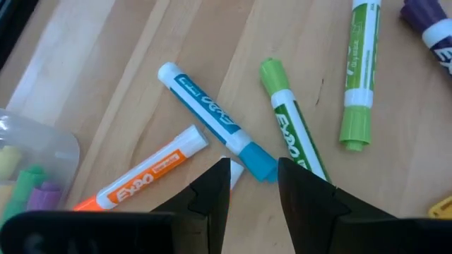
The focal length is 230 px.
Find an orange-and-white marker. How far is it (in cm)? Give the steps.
Pixel: (188, 142)
Endpoints: (135, 167), (147, 184)
Apparent size = √((147 - 135)² + (184 - 167)²) = 21 px
Real size ≈ 1.6 cm
Distance = focal length · real size / apparent size = 230 · 1.6 / 21 = 17.5 cm
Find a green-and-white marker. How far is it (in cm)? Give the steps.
Pixel: (291, 121)
Endpoints: (280, 127), (302, 118)
Apparent size = √((302 - 280)² + (127 - 118)²) = 24 px
Real size ≈ 1.5 cm
Distance = focal length · real size / apparent size = 230 · 1.5 / 24 = 14.4 cm
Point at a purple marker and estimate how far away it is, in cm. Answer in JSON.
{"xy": [422, 13], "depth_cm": 15.6}
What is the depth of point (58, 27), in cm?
23.7
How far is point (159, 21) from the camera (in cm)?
21.2
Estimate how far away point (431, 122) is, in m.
0.15
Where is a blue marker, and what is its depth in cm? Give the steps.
Pixel: (259, 161)
Endpoints: (211, 130), (226, 115)
Apparent size = √((226 - 211)² + (130 - 115)²) = 21 px
Real size ≈ 1.5 cm
Distance = focal length · real size / apparent size = 230 · 1.5 / 21 = 16.4 cm
